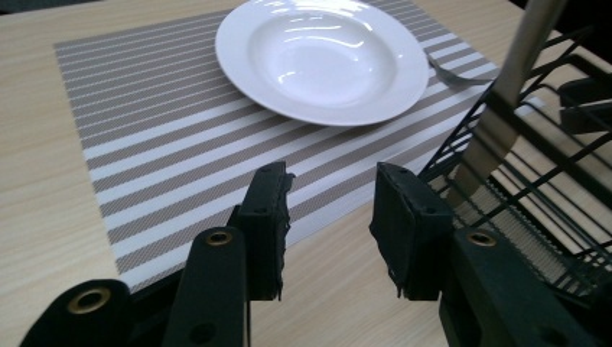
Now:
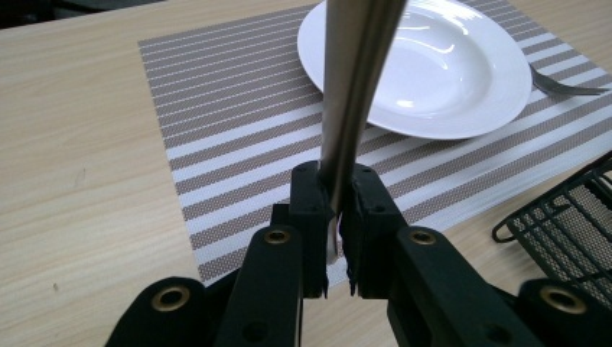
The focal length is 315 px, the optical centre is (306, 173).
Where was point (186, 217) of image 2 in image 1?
[104, 214]
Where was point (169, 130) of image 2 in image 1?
[87, 131]
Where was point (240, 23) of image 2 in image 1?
[163, 26]
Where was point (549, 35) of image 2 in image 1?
[451, 35]
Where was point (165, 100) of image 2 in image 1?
[82, 101]
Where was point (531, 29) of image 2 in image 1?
[435, 30]
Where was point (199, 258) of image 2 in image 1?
[116, 252]
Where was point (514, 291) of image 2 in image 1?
hidden
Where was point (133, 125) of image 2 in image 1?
[46, 127]
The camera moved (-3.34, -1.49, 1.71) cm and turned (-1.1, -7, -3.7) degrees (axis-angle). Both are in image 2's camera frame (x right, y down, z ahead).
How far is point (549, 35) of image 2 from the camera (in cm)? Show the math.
Same point in image 1: (451, 35)
Lens distortion: small
Without the rotation = (451, 35) rotated by (1.1, 7, 3.7) degrees = (512, 29)
Shift in x = 512 - 549 = -37 px
Pixels from centre = 512 - 306 = 206 px
Depth = (focal length × move right - pixels from centre × move ahead) / shift = (315 × (-3.34) - 206 × 1.71) / (-37) = (-1052.1 - 352.26) / (-37) = -1404.36 / (-37) = 38.0 cm
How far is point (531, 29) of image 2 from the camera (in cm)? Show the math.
Same point in image 1: (435, 30)
Lens distortion: small
Without the rotation = (435, 30) rotated by (1.1, 7, 3.7) degrees = (494, 24)
Shift in x = 494 - 531 = -37 px
Pixels from centre = 494 - 306 = 188 px
Depth = (focal length × move right - pixels from centre × move ahead) / shift = (315 × (-3.34) - 188 × 1.71) / (-37) = (-1052.1 - 321.48) / (-37) = -1373.58 / (-37) = 37.1 cm
